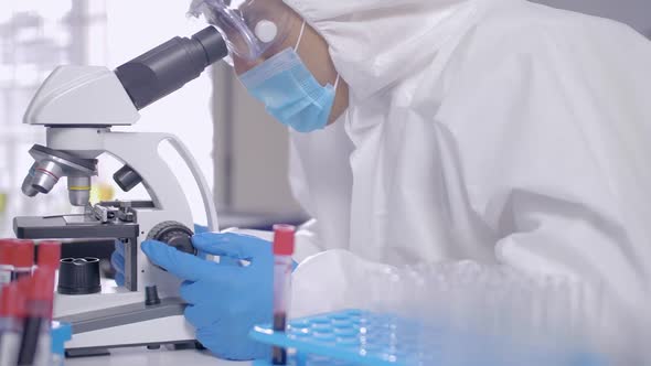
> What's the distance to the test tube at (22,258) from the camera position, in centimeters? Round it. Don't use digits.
Ninety-nine centimetres
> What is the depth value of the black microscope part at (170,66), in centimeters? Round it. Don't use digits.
One hundred twenty-eight centimetres
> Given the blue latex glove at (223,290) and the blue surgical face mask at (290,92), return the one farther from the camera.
The blue surgical face mask
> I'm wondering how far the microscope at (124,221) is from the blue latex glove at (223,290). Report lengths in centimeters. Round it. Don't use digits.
Fourteen centimetres
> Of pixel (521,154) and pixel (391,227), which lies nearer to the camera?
Pixel (521,154)
